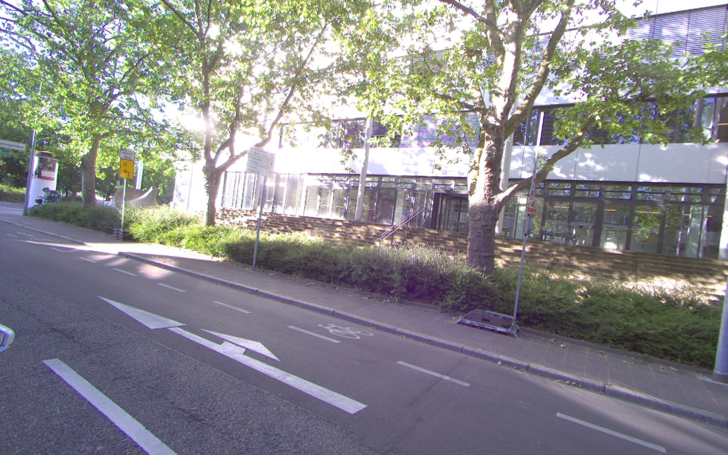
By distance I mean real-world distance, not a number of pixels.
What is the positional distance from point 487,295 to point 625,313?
2.52 metres

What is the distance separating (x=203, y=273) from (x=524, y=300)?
317 inches

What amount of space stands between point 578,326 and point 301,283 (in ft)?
21.6

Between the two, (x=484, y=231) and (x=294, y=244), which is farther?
(x=294, y=244)

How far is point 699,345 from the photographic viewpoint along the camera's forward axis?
20.7 feet

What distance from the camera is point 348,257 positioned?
9681 millimetres

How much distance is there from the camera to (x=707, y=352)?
20.2 ft

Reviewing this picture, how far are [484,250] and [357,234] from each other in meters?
10.5

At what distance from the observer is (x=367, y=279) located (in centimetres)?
944

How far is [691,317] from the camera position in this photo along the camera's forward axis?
6.83 metres

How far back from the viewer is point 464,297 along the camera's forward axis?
808 cm

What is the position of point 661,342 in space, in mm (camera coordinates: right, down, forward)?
(5119, 1735, 6465)

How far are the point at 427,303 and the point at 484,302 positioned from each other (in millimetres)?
1310

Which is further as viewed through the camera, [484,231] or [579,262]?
[579,262]

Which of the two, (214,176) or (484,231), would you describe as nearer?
(484,231)

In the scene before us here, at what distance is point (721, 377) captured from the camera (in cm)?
573

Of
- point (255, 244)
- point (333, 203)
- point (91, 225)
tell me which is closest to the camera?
point (255, 244)

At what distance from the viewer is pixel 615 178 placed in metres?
17.6

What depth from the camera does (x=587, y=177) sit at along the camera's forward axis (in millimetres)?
18225

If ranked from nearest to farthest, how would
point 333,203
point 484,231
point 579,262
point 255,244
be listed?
point 484,231, point 255,244, point 579,262, point 333,203

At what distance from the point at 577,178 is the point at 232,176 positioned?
27.2 metres

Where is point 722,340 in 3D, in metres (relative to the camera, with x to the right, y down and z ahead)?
(5.67, 1.57, 5.96)

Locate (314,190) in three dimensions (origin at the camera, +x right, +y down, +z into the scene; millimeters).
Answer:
(-3924, -3451, 28530)
